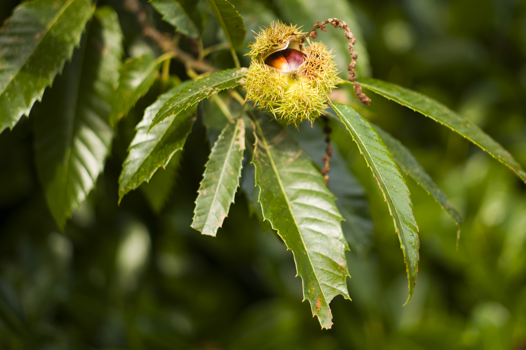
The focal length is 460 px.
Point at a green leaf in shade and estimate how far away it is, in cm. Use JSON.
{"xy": [78, 118], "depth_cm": 35.9}
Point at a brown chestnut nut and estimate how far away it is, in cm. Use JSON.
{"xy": [286, 60], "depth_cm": 26.2}
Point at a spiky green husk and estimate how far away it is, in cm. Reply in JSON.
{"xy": [293, 84], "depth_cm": 25.2}
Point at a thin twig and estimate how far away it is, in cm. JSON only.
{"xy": [159, 35], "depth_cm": 36.4}
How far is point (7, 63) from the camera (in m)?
0.312
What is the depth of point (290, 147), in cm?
28.6
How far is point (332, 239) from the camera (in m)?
0.254
